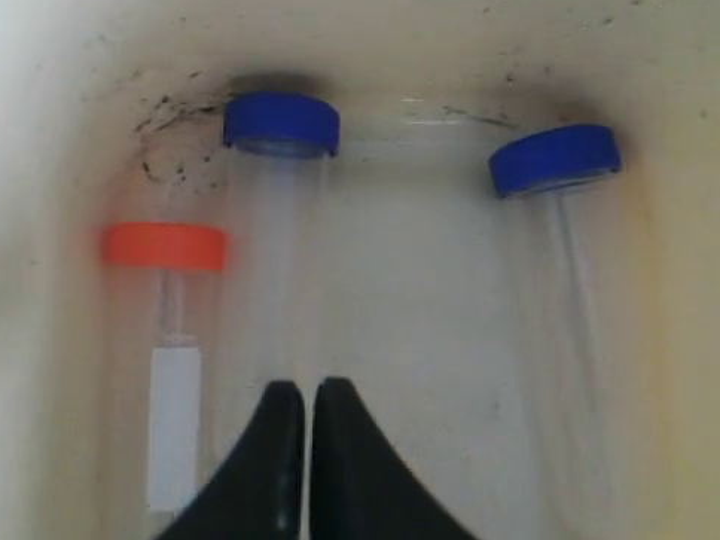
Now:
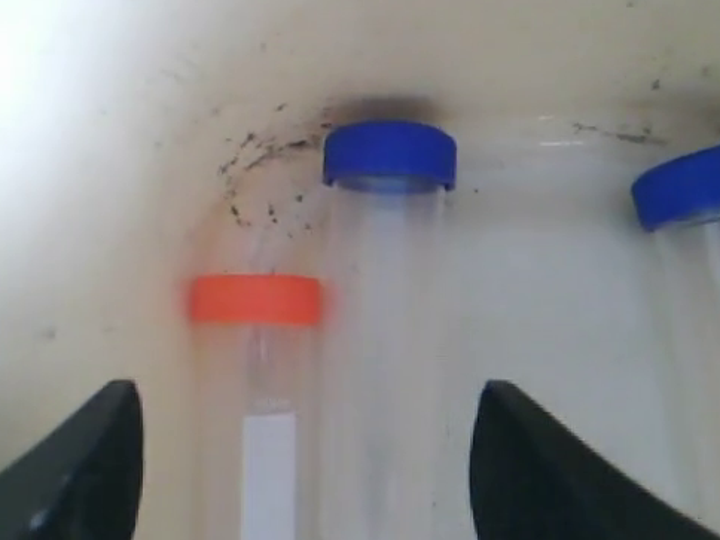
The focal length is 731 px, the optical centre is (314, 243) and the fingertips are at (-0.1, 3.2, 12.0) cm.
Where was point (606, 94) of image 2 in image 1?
[467, 83]
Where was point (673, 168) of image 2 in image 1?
[522, 146]
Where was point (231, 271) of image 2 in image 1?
[145, 220]
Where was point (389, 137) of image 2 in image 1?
[282, 108]
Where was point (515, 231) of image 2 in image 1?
[388, 195]
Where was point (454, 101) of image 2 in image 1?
[340, 80]
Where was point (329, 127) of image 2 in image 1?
[233, 95]
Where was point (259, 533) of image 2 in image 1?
[163, 450]
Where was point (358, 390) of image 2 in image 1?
[255, 328]
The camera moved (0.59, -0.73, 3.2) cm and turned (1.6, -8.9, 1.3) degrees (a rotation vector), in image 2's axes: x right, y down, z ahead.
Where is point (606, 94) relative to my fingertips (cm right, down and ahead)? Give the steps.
In image 1: (467, 83)
Lens distortion: small, but there's too little parallax to triangulate reliably
Estimated depth ≈ 18.6 cm
Right of the camera = (x - centre x) * depth / focal length = (606 - 314) * 18.6 / 731 = 7.4 cm
Down from the camera = (y - centre y) * depth / focal length = (94 - 243) * 18.6 / 731 = -3.8 cm
Offset = (right, down, depth) - fingertips = (7.4, -3.8, 18.6) - (-0.1, 3.2, 12.0) = (7.5, -7.0, 6.6) cm
Would the fingertips close on that exact spot? no
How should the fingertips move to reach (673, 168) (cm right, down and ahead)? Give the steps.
In image 1: (522, 146)
Lens distortion: small, but there's too little parallax to triangulate reliably
Estimated depth ≈ 17.8 cm
Right of the camera = (x - centre x) * depth / focal length = (673 - 314) * 17.8 / 731 = 8.7 cm
Down from the camera = (y - centre y) * depth / focal length = (168 - 243) * 17.8 / 731 = -1.8 cm
Offset = (right, down, depth) - fingertips = (8.7, -1.8, 17.8) - (-0.1, 3.2, 12.0) = (8.8, -5.0, 5.8) cm
Would the fingertips close on that exact spot? no
